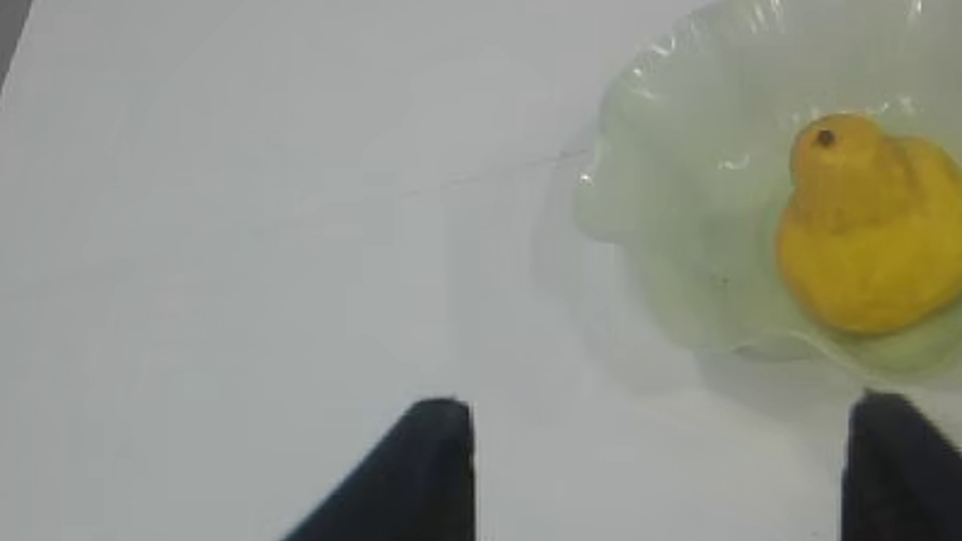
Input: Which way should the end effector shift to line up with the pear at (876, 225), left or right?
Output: Right.
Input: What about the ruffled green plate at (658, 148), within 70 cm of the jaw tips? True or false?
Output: True.
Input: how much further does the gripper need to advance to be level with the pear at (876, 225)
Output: About 26.5 cm.
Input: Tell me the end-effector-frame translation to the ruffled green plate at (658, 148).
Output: Right by 0.5 cm, down by 9.4 cm, forward by 35.6 cm.
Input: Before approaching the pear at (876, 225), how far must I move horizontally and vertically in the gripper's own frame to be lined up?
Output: Right by 7.7 cm, down by 8.8 cm.
